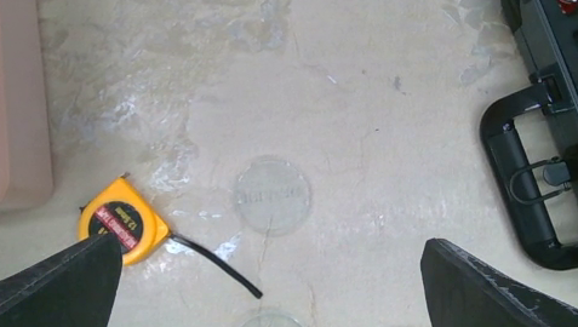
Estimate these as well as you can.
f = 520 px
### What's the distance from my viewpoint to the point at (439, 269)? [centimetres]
around 13.0 cm

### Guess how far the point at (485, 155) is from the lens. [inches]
around 16.6 in

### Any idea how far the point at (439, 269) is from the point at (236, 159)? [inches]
around 11.7 in

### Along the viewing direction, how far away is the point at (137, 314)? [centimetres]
around 39.7 cm

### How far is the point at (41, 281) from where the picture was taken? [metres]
around 0.104 m

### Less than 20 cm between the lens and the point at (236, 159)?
no

